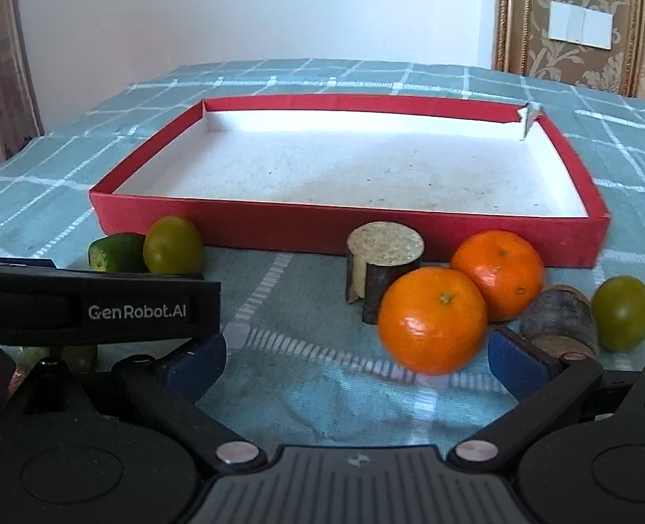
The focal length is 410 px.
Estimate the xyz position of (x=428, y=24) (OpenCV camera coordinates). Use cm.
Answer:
(22.7, -52.5, 77.1)

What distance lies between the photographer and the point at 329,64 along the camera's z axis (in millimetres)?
621

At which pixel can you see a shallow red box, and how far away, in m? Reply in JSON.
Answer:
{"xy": [308, 226], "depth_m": 0.210}

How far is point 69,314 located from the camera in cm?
8.8

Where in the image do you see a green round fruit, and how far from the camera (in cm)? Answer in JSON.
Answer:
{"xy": [174, 245], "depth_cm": 19.8}

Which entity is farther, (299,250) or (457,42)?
(457,42)

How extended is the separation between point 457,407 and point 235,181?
0.726 ft

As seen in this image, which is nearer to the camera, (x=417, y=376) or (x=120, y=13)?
(x=417, y=376)

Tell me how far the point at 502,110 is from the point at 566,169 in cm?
10.6

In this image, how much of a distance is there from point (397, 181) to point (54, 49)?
106.4 cm

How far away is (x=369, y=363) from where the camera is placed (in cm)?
16.6

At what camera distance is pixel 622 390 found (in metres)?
0.073

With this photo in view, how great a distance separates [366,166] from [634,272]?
8.08 inches

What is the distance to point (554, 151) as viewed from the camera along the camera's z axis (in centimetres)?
27.0

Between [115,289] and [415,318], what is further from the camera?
[415,318]

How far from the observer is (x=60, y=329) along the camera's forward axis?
8.4 centimetres

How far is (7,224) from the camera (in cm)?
28.0

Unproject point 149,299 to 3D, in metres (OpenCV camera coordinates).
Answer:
(-0.045, 0.010, 0.099)

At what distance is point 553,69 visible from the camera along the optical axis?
0.723 meters
